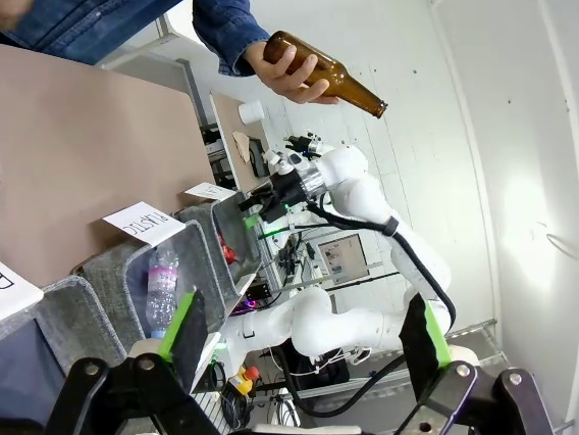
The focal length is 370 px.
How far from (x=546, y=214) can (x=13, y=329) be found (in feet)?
9.724

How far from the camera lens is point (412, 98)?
10.449 feet

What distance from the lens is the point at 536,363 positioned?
108.99 inches

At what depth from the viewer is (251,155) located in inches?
89.12

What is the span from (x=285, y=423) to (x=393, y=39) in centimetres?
316.9

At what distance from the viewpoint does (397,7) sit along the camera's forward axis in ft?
9.727

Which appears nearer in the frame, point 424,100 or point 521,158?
point 521,158

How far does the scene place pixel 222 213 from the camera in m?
1.053

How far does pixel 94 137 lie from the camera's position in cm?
58.9

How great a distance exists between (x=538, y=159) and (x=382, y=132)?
4.822ft

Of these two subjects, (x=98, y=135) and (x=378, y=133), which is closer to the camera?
(x=98, y=135)

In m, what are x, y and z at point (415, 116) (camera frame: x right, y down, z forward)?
(1.176, -0.930, 3.224)

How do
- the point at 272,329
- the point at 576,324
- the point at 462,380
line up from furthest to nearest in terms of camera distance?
the point at 576,324 > the point at 272,329 > the point at 462,380

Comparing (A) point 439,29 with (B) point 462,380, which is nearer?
(B) point 462,380

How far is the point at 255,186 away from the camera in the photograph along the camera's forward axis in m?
2.242

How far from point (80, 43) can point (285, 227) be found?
5.699ft

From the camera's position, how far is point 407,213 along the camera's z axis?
3.459 metres

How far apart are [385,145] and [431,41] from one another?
1.112 meters

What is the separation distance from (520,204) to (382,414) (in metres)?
2.412

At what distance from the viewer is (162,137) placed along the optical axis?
2.800 ft

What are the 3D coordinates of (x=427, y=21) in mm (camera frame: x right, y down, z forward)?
(1312, -1829, 2979)

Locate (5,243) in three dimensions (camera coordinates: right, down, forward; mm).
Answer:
(-347, 33, 358)

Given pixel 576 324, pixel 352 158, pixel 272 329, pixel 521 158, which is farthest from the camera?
pixel 521 158
